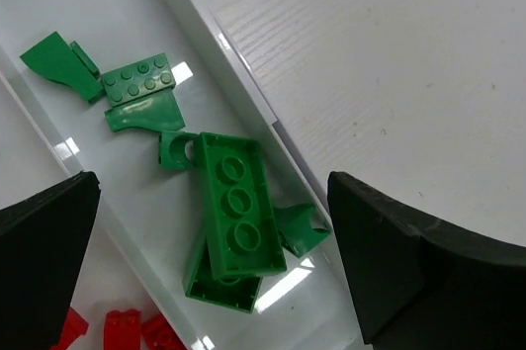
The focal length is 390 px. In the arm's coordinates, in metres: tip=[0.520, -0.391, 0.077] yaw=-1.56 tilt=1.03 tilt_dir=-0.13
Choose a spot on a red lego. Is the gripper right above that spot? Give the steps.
Red lego: pixel (122, 325)
Going straight down, the gripper lands at: (202, 180)
Gap right in the image ≈ -0.034 m
Gap up in the image ≈ -0.064 m
Image right, in the arm's axes = (cos(yaw), sin(yaw)) = (cos(-1.56), sin(-1.56)) = (0.011, -1.000)
Image up, in the arm's axes = (-sin(yaw), cos(yaw)) = (1.000, 0.011)
Move = gap right × image right + gap up × image up = -0.034 × (0.011, -1.000) + (-0.064) × (1.000, 0.011) = (-0.064, 0.033) m
Target = tip + move = (0.520, -0.391) + (-0.064, 0.033) = (0.456, -0.358) m
Length of the move = √((-0.064)² + 0.033²) = 0.072 m
Lined up (within 0.02 m)? 0.072 ≥ 0.02, so no
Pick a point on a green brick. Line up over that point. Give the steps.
Green brick: pixel (243, 236)
Going straight down, the gripper lands at: (202, 180)
Gap right in the image ≈ 0.017 m
Gap up in the image ≈ -0.023 m
Image right, in the arm's axes = (cos(yaw), sin(yaw)) = (cos(-1.56), sin(-1.56)) = (0.011, -1.000)
Image up, in the arm's axes = (-sin(yaw), cos(yaw)) = (1.000, 0.011)
Move = gap right × image right + gap up × image up = 0.017 × (0.011, -1.000) + (-0.023) × (1.000, 0.011) = (-0.023, -0.017) m
Target = tip + move = (0.520, -0.391) + (-0.023, -0.017) = (0.497, -0.408) m
Length of the move = √((-0.023)² + (-0.017)²) = 0.029 m
Lined up before moving (within 0.02 m)? 0.029 ≥ 0.02, so no
